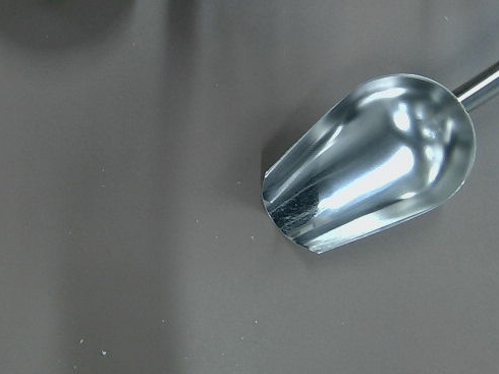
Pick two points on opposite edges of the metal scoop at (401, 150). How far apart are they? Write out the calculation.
Physical size ≈ 9.8 cm
Endpoints: (373, 80), (425, 211)
Size in pixels = √((425 − 373)² + (211 − 80)²) = 141 px
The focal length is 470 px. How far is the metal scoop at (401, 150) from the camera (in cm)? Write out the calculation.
Distance from the camera = focal length × physical size / size in pixels = 470 × 9.8 / 141 = 32.7 cm
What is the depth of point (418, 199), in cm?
32.7
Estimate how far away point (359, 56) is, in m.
0.362
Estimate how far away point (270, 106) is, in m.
0.362
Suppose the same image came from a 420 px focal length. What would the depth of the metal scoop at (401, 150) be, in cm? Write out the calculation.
Distance from the camera = focal length × physical size / size in pixels = 420 × 9.8 / 141 = 29.2 cm
